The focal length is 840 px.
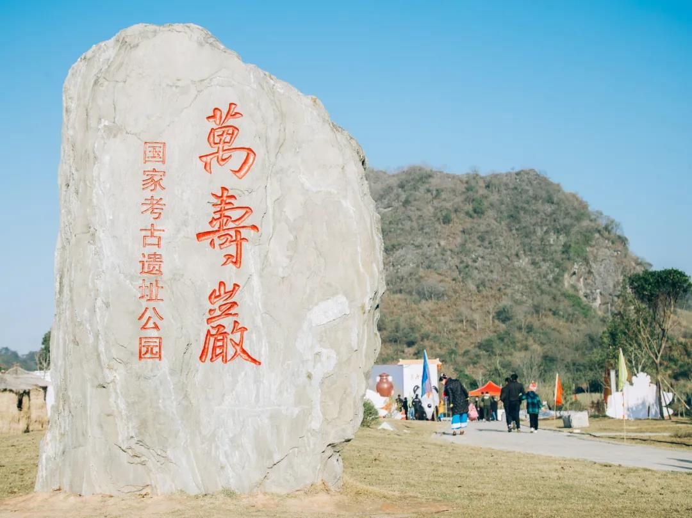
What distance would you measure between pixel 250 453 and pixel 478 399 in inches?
1187

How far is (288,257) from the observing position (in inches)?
400

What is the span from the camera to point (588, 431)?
77.6ft

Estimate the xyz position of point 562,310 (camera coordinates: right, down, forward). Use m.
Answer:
(20.39, 4.89, 78.88)

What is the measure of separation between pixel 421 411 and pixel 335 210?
2365 centimetres

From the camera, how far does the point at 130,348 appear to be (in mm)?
9625

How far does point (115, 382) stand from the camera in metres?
9.60

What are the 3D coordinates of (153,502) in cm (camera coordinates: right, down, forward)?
(-217, 275, 944)

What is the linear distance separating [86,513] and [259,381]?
2368 mm

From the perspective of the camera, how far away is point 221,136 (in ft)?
33.3

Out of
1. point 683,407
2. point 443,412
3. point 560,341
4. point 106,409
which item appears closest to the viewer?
point 106,409

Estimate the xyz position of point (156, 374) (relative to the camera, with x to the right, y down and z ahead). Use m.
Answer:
(-2.18, 1.34, 9.64)

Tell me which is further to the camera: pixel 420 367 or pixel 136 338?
pixel 420 367

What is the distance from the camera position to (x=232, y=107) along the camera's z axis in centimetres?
1026

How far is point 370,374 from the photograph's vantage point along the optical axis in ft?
35.0

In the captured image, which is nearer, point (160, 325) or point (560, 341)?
point (160, 325)

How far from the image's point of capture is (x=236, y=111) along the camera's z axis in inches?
404

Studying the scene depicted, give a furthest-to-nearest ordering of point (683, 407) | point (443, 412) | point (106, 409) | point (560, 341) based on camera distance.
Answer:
point (560, 341) → point (443, 412) → point (683, 407) → point (106, 409)

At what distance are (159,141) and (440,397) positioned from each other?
2977cm

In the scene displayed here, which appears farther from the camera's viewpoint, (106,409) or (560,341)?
(560,341)

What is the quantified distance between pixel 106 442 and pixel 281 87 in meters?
4.80

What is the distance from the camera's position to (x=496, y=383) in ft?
182

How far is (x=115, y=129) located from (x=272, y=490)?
4.67m
